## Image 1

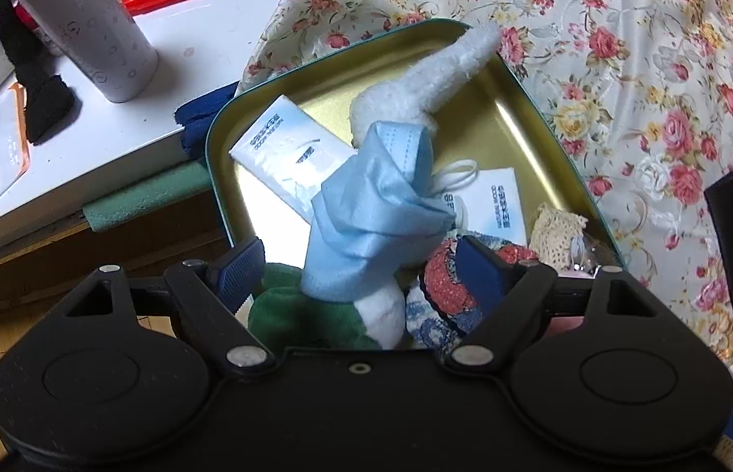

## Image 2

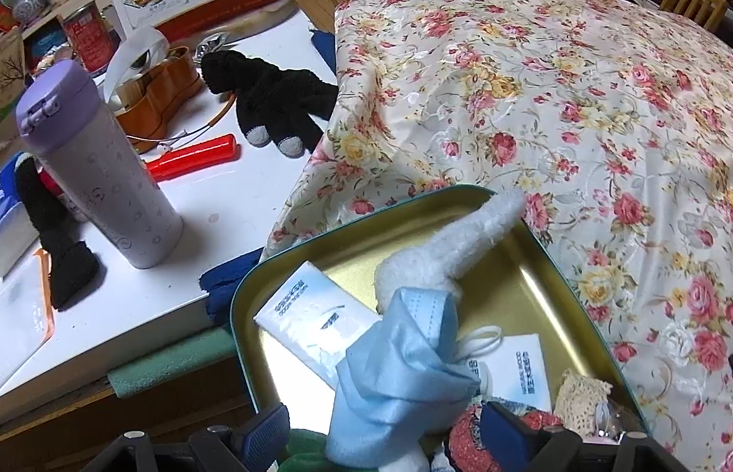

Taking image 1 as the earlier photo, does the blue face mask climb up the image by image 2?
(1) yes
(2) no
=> 2
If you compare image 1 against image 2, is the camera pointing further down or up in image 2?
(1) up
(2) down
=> 1
